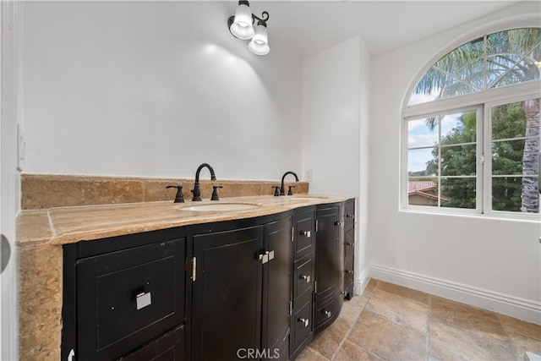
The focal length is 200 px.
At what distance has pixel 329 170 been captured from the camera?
213 cm

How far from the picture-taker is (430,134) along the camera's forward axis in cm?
214

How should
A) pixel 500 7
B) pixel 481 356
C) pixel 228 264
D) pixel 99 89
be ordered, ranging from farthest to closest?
pixel 500 7, pixel 481 356, pixel 99 89, pixel 228 264

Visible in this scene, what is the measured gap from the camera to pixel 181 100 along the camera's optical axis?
1.30 meters

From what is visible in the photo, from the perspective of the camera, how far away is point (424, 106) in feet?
6.97

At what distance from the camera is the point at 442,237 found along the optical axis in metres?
1.95

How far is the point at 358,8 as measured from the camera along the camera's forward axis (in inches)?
65.7

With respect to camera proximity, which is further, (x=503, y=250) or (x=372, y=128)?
(x=372, y=128)

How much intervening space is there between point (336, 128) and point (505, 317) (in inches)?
80.5

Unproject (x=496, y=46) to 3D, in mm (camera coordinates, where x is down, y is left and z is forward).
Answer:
(-1195, -2023, 1830)

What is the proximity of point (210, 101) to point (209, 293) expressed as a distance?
4.07ft

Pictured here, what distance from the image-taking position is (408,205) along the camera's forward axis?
7.36ft

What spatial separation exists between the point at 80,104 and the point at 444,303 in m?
2.95

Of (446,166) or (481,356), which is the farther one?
(446,166)

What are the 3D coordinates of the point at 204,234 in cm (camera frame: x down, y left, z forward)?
(19, 23, 71)

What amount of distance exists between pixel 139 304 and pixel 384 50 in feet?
9.46

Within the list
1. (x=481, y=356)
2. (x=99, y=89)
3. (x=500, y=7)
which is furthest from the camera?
(x=500, y=7)

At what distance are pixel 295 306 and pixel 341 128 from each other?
5.31ft

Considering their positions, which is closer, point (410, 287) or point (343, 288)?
point (343, 288)

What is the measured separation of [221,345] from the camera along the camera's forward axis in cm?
76

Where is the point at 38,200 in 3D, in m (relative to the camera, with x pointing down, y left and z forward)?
(0.08, 0.93, 0.82)

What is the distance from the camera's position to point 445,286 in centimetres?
190

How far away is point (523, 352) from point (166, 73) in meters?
2.78
